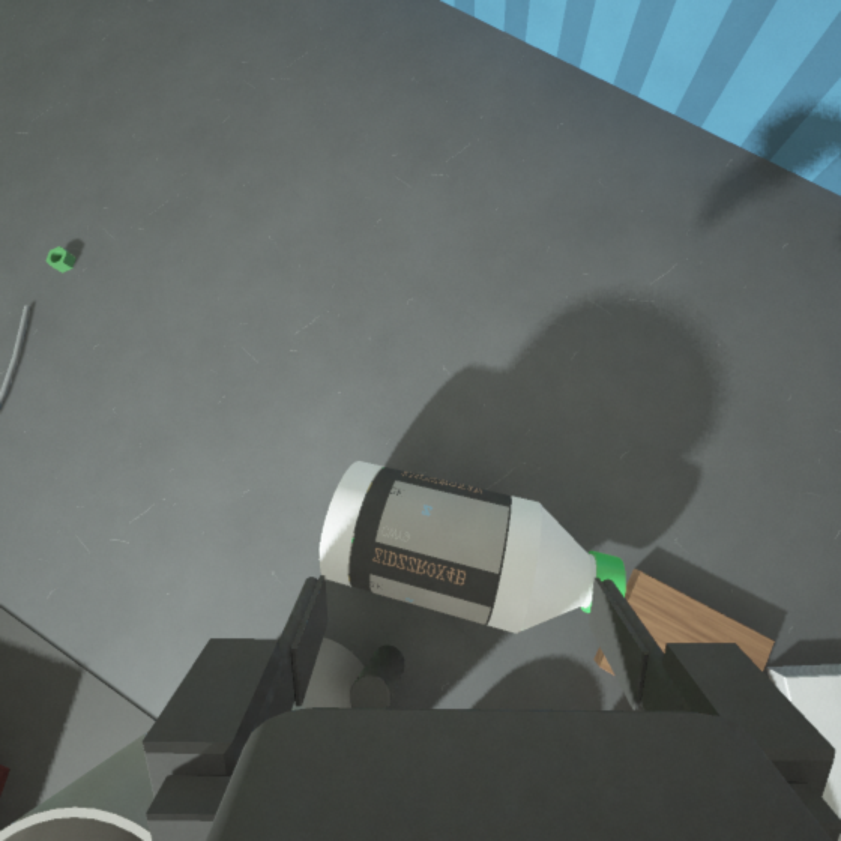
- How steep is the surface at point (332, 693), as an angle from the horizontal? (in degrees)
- 89 deg
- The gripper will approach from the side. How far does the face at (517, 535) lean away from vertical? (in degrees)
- 63 deg
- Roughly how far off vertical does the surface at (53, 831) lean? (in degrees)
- 0 deg
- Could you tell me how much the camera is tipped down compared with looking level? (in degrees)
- 76 deg
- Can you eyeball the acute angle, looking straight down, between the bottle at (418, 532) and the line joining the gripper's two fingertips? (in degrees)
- 13 deg
